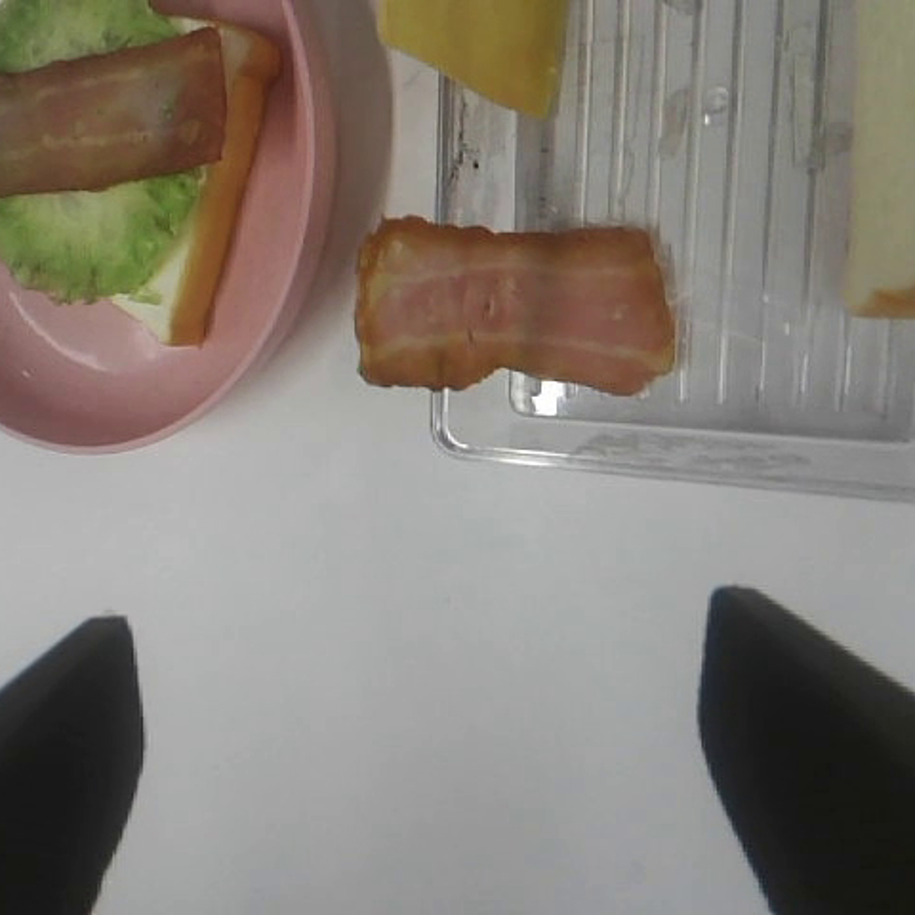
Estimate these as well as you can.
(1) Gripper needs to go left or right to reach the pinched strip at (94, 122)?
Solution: left
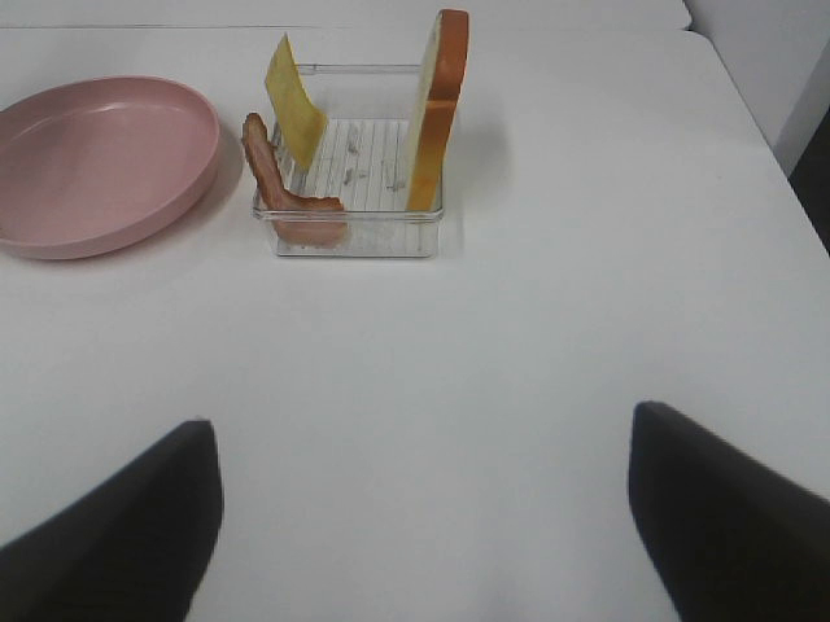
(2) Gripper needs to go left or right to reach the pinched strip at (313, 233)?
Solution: left
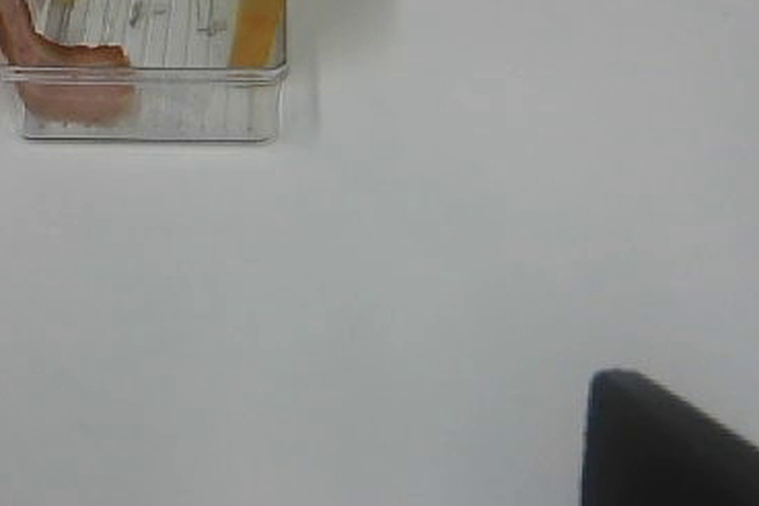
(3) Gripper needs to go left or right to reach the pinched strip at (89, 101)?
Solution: left
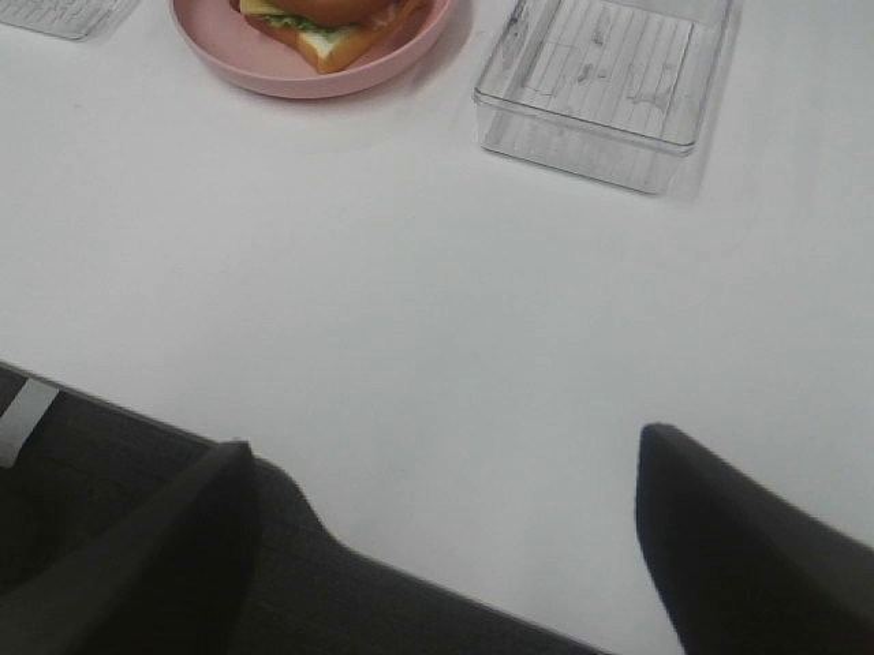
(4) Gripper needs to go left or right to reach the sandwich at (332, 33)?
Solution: left
